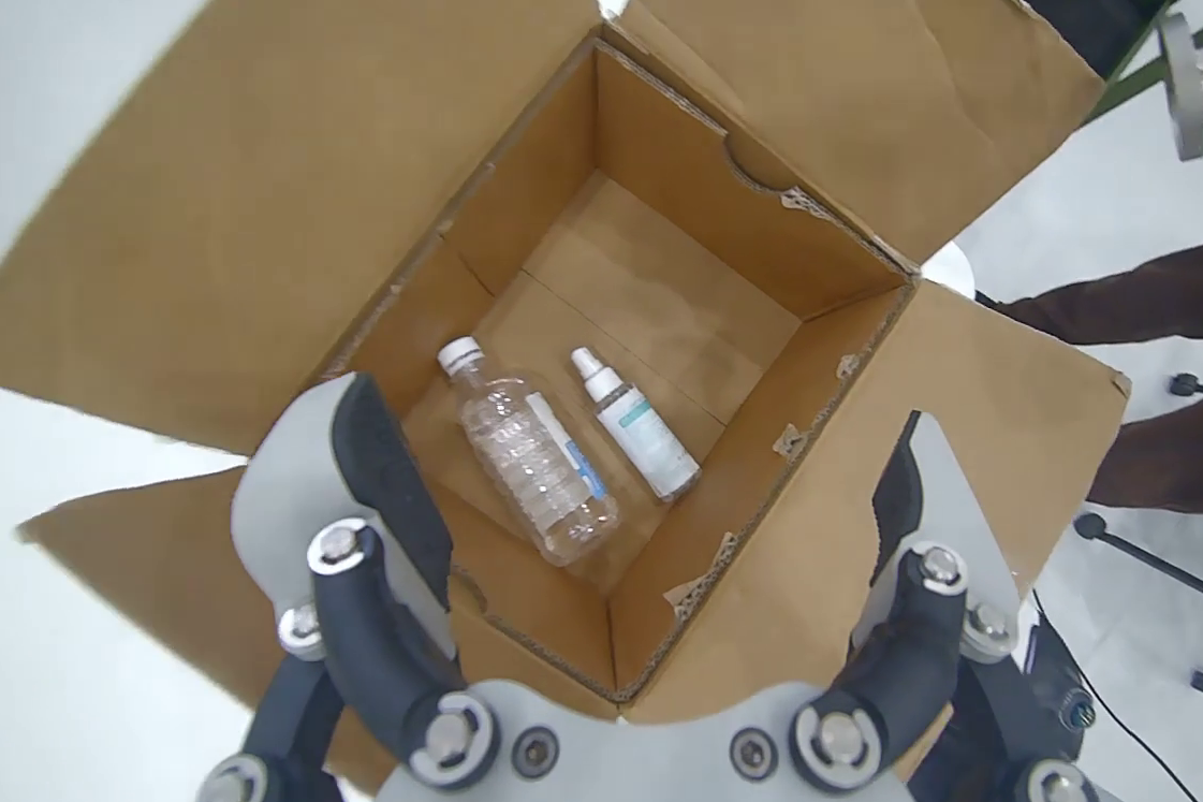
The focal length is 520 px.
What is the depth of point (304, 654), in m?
0.08
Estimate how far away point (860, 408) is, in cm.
28.5
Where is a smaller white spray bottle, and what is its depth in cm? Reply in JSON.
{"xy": [636, 435], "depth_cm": 39.9}
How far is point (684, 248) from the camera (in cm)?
44.6
